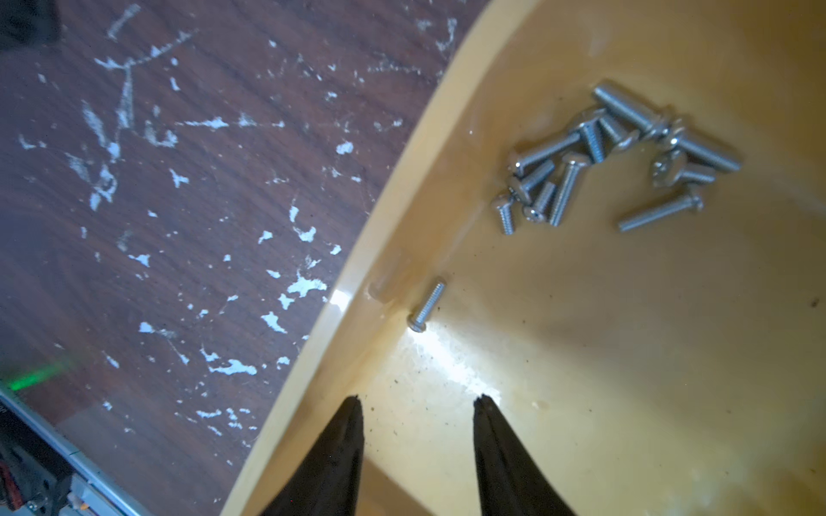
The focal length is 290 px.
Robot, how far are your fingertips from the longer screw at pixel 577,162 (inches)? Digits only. 3.8
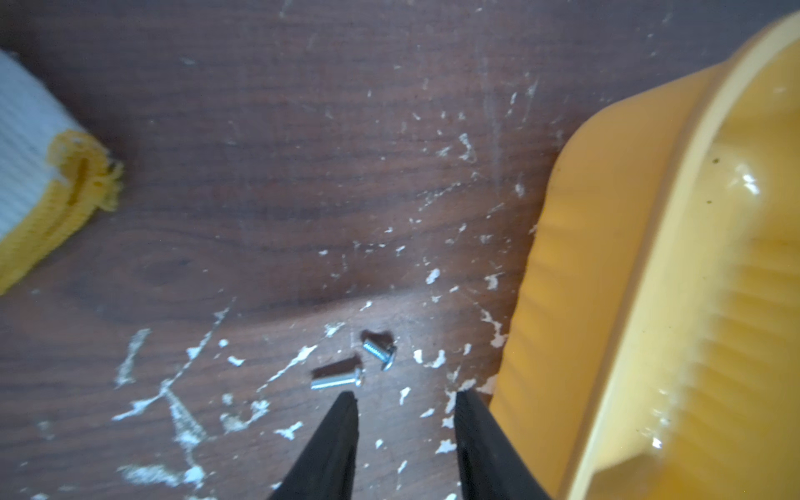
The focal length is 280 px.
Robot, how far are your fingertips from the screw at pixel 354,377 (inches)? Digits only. 1.7
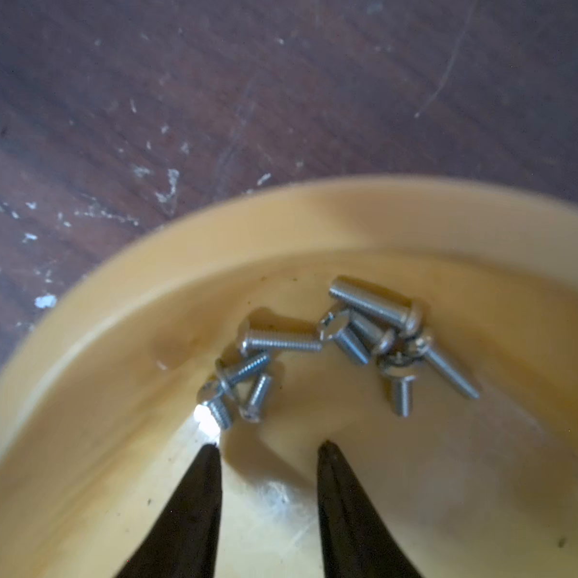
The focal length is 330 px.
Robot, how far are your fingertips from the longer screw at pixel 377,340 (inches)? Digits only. 1.9
